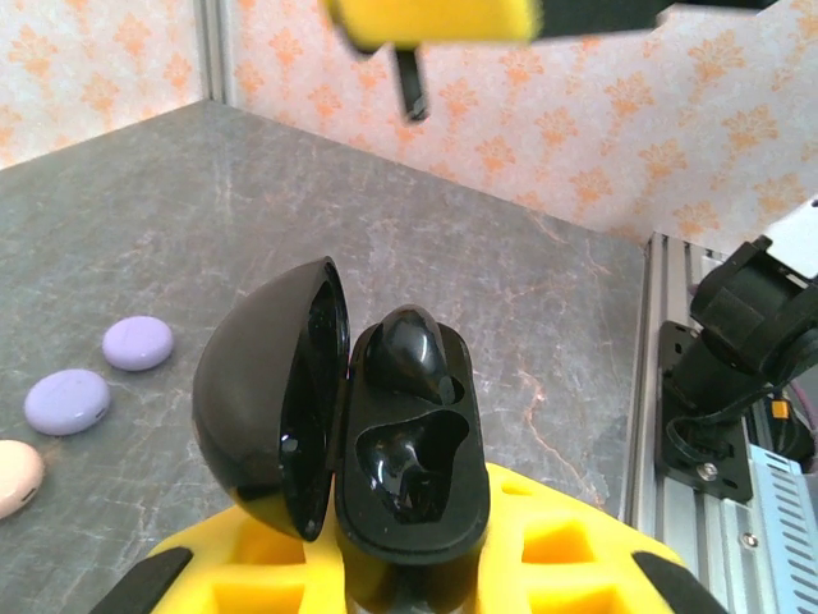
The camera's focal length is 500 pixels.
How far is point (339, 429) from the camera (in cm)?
7.2
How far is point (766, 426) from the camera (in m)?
0.445
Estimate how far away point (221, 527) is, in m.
0.068
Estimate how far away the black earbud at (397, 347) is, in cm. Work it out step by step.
True size ≈ 1.3 cm
Opposite edges: (370, 339), (446, 361)
Size in the image = √((446 − 370)² + (361 − 339)²) = 79 px
Depth = focal length × true size ÷ size in the image = 500 × 1.3 ÷ 79 = 8.2 cm
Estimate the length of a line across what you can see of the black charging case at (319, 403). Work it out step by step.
True size ≈ 4.2 cm
Opposite edges: (209, 340), (488, 501)
Size in the image = √((488 − 209)² + (501 − 340)²) = 322 px
